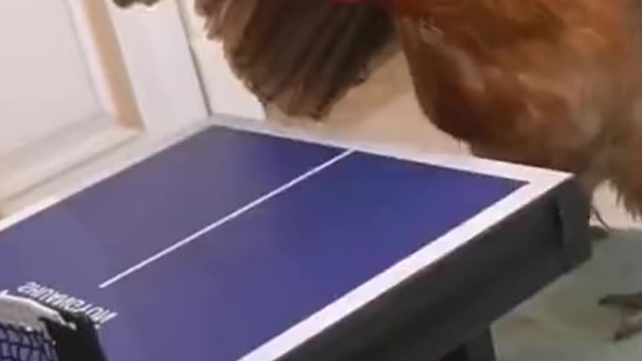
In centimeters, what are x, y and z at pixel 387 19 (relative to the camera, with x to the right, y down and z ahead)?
(7, -16, 147)

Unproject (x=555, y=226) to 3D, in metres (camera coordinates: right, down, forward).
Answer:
(0.18, 0.04, 1.15)

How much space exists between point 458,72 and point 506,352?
1.23ft

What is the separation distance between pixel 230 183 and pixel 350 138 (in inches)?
5.1

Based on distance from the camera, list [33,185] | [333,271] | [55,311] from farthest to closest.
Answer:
[33,185]
[333,271]
[55,311]

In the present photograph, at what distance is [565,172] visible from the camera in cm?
131

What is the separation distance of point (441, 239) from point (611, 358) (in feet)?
1.61

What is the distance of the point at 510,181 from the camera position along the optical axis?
3.95 ft

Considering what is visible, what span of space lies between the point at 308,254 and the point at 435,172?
163 mm

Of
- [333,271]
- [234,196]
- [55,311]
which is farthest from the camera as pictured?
[234,196]

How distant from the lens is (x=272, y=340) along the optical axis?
40.1 inches

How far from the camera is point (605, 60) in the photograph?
1385 mm

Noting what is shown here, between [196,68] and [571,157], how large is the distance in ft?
3.13

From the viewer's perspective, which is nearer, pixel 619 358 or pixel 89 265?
pixel 89 265

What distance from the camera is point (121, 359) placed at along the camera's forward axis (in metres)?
1.06

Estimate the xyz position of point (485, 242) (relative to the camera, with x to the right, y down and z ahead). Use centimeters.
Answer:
(12, 5, 110)

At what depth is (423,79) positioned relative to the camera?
4.68ft

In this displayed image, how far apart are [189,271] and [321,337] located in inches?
8.2

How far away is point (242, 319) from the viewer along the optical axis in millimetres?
1076

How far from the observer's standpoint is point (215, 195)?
1.34 m

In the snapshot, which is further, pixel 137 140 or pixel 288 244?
pixel 137 140

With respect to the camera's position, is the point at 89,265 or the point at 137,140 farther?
the point at 137,140

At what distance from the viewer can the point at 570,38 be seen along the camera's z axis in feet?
4.50
